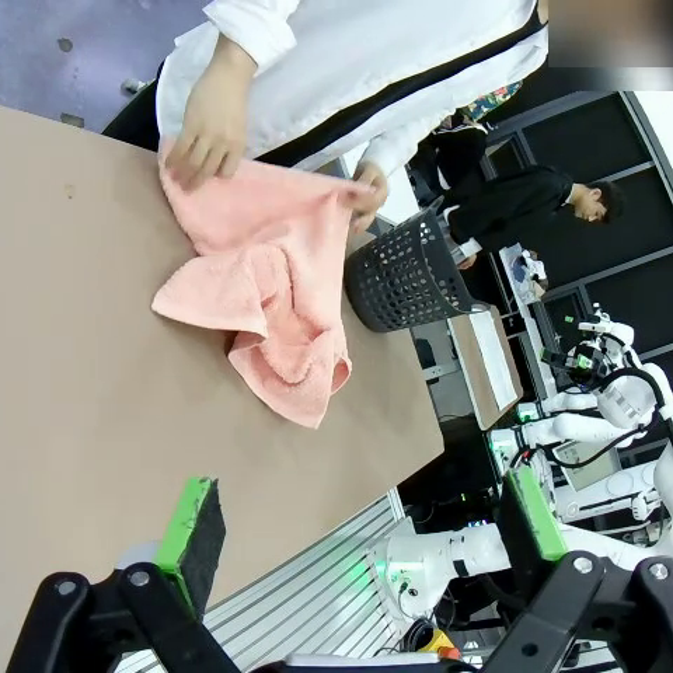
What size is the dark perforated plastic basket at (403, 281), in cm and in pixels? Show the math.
Physical size: about 20.1 cm
Edge pixels: (383, 235), (421, 324)
Size in pixels = sqrt((421 - 383)^2 + (324 - 235)^2) = 97 px
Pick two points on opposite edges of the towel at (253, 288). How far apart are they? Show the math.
Physical size: about 30.5 cm
Edge pixels: (246, 382), (263, 164)
Size in pixels = sqrt((263 - 246)^2 + (382 - 164)^2) = 219 px
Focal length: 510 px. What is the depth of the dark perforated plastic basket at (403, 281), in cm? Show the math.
Depth = focal length * physical size / size in pixels = 510 * 20.1 / 97 = 105.7 cm
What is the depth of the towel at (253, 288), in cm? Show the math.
Depth = focal length * physical size / size in pixels = 510 * 30.5 / 219 = 71.0 cm
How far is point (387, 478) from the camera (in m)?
0.960
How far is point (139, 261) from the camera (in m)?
0.572
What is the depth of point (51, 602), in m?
0.081
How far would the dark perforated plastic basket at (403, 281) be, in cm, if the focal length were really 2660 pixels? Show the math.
Depth = focal length * physical size / size in pixels = 2660 * 20.1 / 97 = 551.2 cm
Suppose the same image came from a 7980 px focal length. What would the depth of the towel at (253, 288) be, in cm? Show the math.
Depth = focal length * physical size / size in pixels = 7980 * 30.5 / 219 = 1111.4 cm
